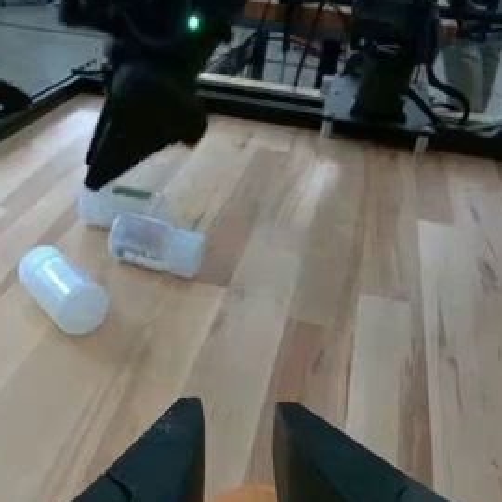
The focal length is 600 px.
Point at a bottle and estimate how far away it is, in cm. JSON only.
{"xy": [64, 289], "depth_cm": 35.9}
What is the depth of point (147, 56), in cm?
41.0
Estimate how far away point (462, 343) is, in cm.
39.7
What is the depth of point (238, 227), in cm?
51.2
